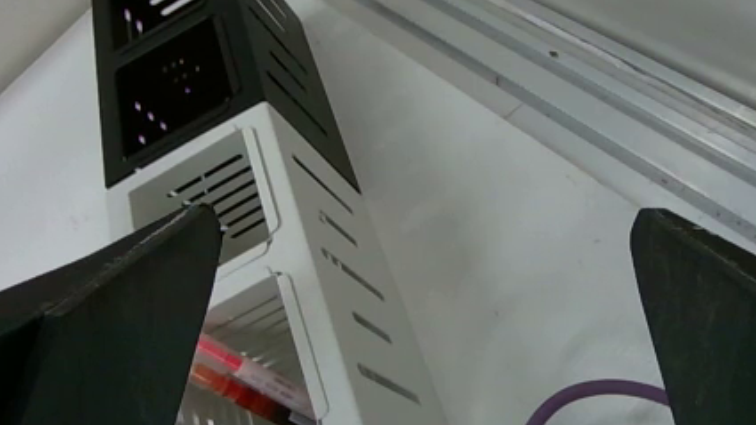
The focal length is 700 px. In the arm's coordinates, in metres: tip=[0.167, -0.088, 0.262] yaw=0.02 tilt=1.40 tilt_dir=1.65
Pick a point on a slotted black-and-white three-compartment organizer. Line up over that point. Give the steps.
Slotted black-and-white three-compartment organizer: at (246, 123)
Going straight down, the gripper lands at: (582, 390)
Gap right in the image ≈ -0.153 m
Gap up in the image ≈ 0.135 m
Image right, in the arm's axes = (cos(yaw), sin(yaw)) = (cos(0.02), sin(0.02)) = (1.000, 0.020)
Image up, in the arm's axes = (-sin(yaw), cos(yaw)) = (-0.020, 1.000)
Move = gap right × image right + gap up × image up = -0.153 × (1.000, 0.020) + 0.135 × (-0.020, 1.000) = (-0.156, 0.132) m
Target = tip + move = (0.167, -0.088) + (-0.156, 0.132) = (0.011, 0.044) m
Length of the move = √((-0.156)² + 0.132²) = 0.204 m
Lined up before the move (within 0.02 m)? 0.204 ≥ 0.02, so no
